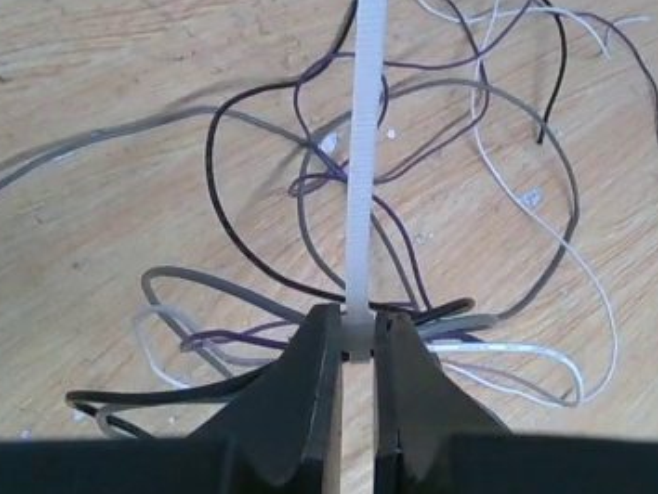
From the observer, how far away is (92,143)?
0.304 metres

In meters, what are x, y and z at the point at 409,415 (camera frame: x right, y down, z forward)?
(0.010, 0.021, 0.089)

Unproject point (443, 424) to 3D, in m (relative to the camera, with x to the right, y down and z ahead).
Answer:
(0.014, 0.021, 0.086)

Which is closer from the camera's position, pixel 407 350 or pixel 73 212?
pixel 407 350

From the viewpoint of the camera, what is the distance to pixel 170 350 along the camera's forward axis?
0.964ft

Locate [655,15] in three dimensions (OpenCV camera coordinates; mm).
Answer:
(212, -150, 461)

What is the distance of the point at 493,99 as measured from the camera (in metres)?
0.392

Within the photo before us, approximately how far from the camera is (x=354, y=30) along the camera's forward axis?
36.8cm

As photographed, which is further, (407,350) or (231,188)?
(231,188)

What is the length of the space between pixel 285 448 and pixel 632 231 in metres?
0.374

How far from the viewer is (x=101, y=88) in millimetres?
312

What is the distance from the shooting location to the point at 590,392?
365mm

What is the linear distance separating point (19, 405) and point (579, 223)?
0.287m

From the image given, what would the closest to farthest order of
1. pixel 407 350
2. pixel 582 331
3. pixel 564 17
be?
pixel 407 350 < pixel 582 331 < pixel 564 17

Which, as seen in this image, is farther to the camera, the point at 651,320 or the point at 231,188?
the point at 651,320

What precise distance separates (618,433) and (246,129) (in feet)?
0.788

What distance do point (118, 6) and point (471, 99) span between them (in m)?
0.182

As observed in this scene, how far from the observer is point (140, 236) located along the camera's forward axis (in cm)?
30.1

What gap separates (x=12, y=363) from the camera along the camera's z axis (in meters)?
0.272

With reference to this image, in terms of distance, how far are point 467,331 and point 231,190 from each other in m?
0.130

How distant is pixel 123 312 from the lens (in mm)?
291

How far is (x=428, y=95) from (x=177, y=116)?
13.2 cm

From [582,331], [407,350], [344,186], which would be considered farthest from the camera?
[582,331]
